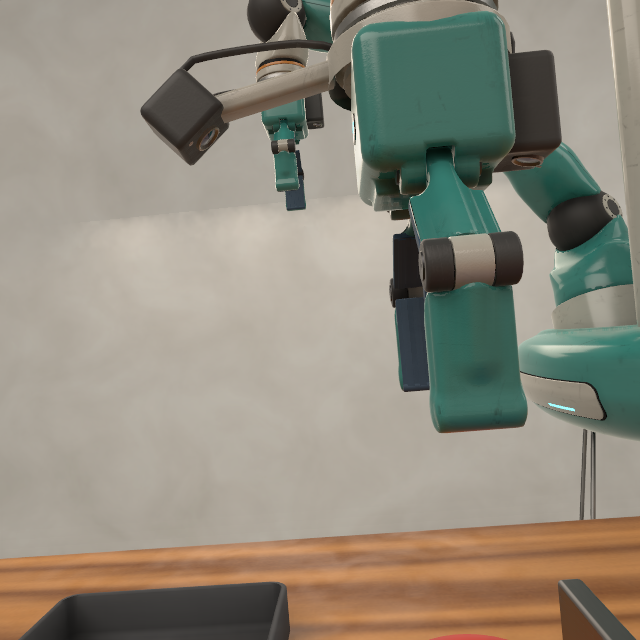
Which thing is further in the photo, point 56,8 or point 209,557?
point 56,8

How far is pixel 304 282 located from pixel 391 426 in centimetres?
72.0

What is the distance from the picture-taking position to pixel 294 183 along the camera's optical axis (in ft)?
2.106

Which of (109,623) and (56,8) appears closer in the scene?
(109,623)

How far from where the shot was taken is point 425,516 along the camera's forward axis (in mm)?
2436

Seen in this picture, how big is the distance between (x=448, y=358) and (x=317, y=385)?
232.4 centimetres

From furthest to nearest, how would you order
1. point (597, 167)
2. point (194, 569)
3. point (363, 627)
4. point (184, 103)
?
point (597, 167)
point (194, 569)
point (363, 627)
point (184, 103)

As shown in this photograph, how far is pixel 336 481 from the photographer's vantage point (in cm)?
245.7

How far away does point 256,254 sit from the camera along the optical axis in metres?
2.490

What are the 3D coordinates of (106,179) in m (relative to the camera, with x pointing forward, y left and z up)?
(2.528, 0.940, 0.619)

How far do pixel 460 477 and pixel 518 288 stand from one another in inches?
32.96

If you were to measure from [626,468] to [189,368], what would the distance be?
6.216 ft

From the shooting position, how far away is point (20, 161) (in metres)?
2.549

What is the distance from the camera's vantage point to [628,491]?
7.860ft

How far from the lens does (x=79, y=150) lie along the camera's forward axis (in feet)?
8.321

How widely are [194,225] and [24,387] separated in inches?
40.84

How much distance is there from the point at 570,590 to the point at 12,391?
8.998ft

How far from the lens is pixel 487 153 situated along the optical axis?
189mm

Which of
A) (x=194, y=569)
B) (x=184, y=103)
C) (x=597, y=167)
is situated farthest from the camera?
(x=597, y=167)

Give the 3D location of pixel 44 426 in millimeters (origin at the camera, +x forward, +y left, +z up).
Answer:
(2525, 1212, -468)

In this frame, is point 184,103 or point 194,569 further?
point 194,569

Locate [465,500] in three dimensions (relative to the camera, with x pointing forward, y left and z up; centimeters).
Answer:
(242.9, -61.6, -76.4)

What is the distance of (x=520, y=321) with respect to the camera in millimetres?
2429
